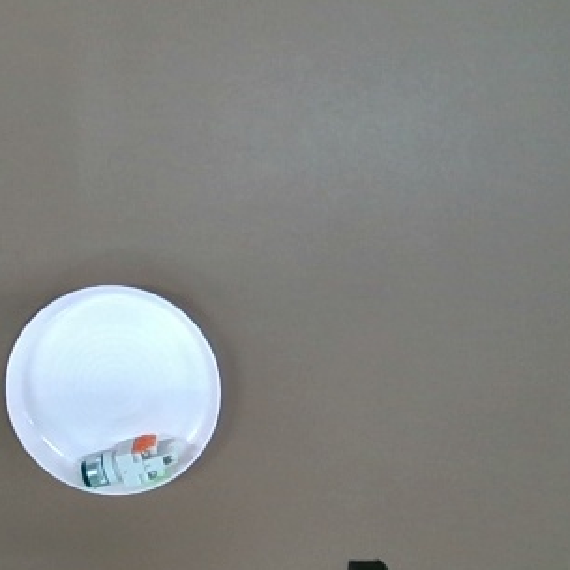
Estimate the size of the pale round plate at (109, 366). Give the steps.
Actual size ≈ 18.4 cm
Opposite edges: (6, 390), (220, 390)
Size in pixels = 220 − 6 = 214 px
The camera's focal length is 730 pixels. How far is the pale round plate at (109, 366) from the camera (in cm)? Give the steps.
Depth = focal length × actual size ÷ size in pixels = 730 × 18.4 ÷ 214 = 62.8 cm
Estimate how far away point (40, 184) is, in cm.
61.2
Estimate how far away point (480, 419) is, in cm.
62.5
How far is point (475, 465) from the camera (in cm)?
63.1
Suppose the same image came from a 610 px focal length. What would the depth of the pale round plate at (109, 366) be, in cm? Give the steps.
Depth = focal length × actual size ÷ size in pixels = 610 × 18.4 ÷ 214 = 52.4 cm
